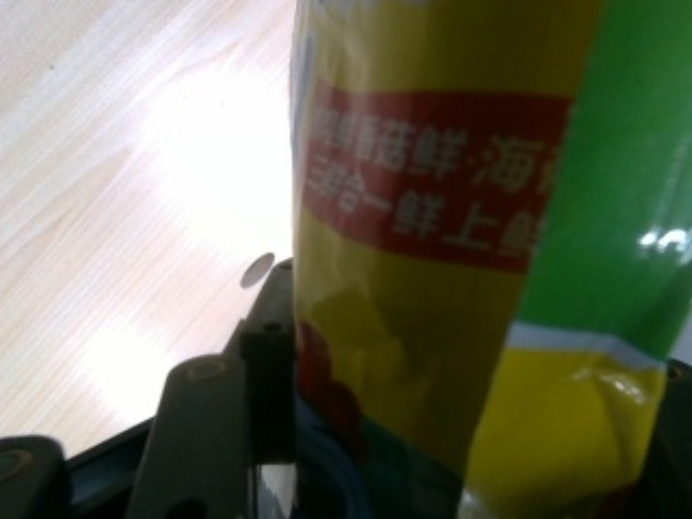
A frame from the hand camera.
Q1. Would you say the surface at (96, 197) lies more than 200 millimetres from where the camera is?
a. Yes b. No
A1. a.

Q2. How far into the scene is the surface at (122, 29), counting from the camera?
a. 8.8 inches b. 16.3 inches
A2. a.

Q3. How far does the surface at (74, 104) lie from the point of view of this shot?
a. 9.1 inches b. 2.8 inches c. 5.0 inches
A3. a.

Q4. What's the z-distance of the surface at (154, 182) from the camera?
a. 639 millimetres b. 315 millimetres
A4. b.

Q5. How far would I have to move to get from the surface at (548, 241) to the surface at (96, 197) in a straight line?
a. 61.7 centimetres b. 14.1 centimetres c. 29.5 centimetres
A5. c.

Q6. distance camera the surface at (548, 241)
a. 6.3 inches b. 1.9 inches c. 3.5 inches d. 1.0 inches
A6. b.

